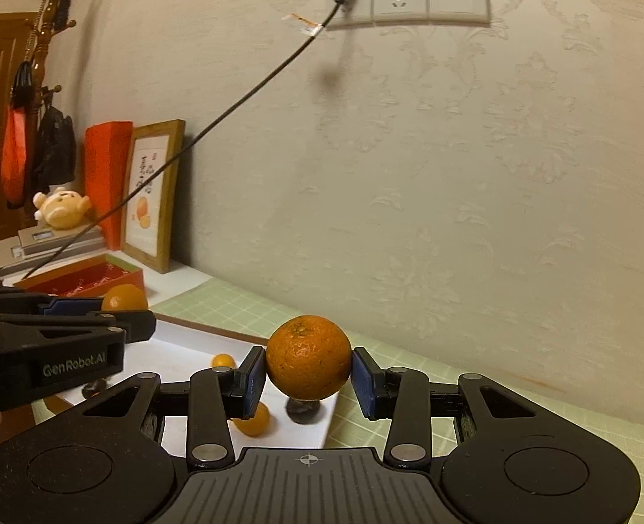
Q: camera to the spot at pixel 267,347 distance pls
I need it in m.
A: The camera is separated from the spot at pixel 267,347 by 0.139 m.
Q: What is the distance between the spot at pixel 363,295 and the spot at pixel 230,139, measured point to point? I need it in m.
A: distance from the spot at pixel 363,295 to the spot at pixel 230,139 is roughly 0.398 m
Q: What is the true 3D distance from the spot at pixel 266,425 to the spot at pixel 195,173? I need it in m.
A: Straight-line distance, the spot at pixel 266,425 to the spot at pixel 195,173: 0.587 m.
